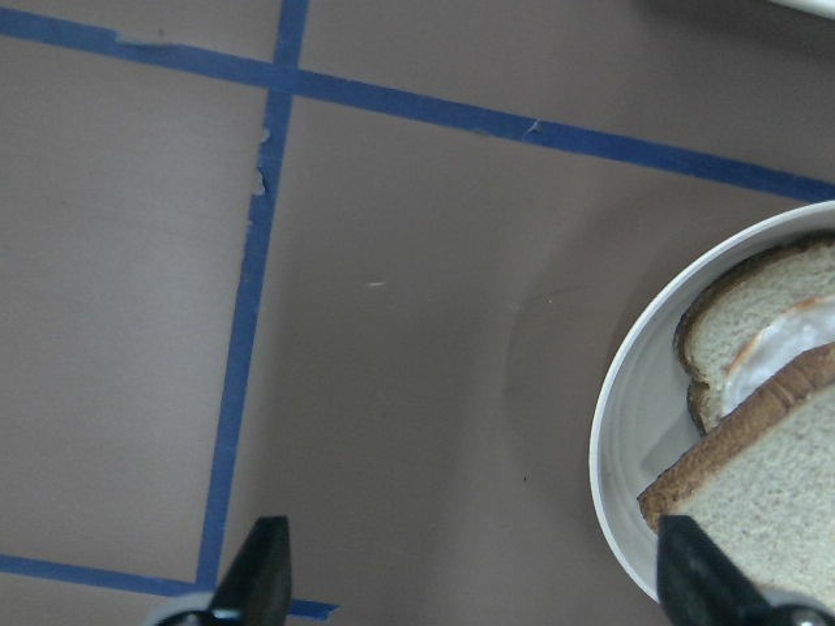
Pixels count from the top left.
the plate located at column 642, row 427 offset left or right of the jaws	0.085 meters to the right.
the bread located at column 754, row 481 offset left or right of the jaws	0.120 meters to the right.
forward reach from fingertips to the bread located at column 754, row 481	0.080 meters.
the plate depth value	0.267 meters.
